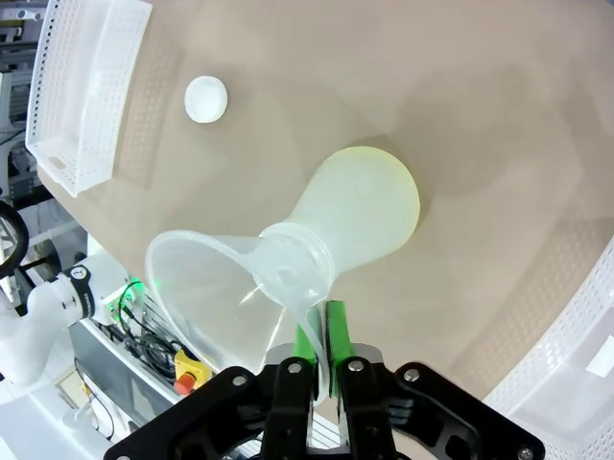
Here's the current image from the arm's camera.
Q: how far away is point [218, 390] from the camera in this shot
A: 9.2 centimetres
Q: How far is point [241, 106] to point [163, 369]?
A: 71.4 centimetres
Q: Point [129, 424] — depth?
A: 98.0 centimetres
